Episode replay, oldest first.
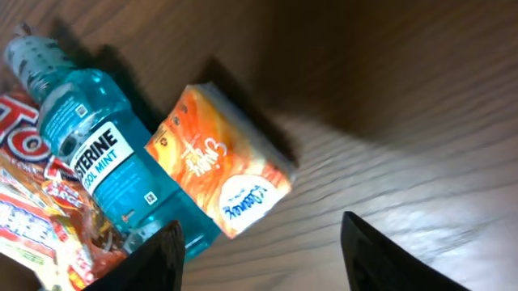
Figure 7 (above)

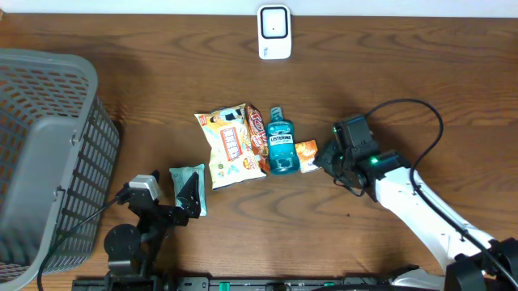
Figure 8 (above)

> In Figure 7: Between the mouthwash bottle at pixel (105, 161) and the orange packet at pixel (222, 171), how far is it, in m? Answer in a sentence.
The actual distance between the orange packet at pixel (222, 171) and the mouthwash bottle at pixel (105, 161) is close to 0.075 m.
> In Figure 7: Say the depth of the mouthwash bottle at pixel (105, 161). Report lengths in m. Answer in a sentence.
The estimated depth of the mouthwash bottle at pixel (105, 161) from the camera is 0.152 m.
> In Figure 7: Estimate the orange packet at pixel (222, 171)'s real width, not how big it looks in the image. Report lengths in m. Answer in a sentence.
Edge to edge, the orange packet at pixel (222, 171) spans 0.070 m.
